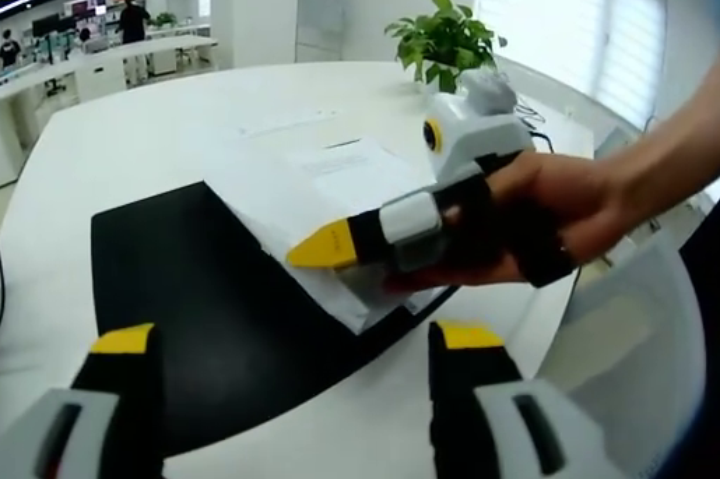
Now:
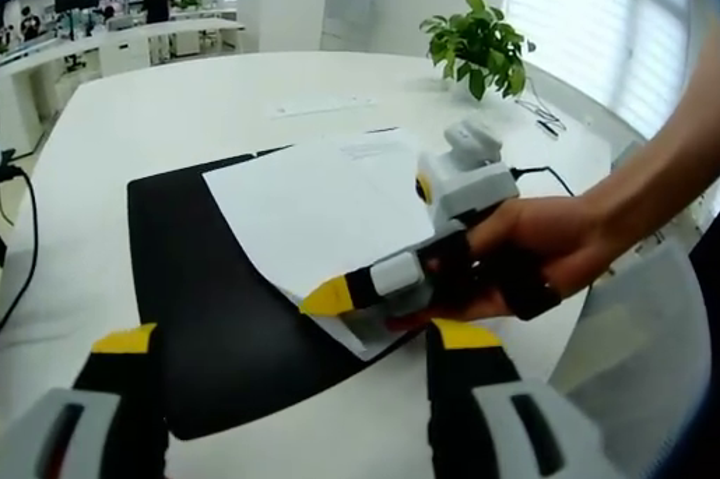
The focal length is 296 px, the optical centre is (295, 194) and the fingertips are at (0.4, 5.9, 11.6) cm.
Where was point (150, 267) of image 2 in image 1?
[114, 298]
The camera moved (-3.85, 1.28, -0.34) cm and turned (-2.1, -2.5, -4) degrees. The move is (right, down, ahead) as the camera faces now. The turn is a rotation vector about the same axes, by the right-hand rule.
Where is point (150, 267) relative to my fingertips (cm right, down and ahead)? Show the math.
Same point in image 1: (114, 298)
Lens distortion: too large to triangulate
Estimated depth ≈ 25.4 cm
Right of the camera ≈ -14.0 cm
Down from the camera ≈ 7.0 cm
Offset = (right, down, depth) - fingertips = (-14.0, 7.0, 25.4) - (0.4, 5.9, 11.6) = (-14.4, 1.1, 13.8) cm
Between the fingers? no
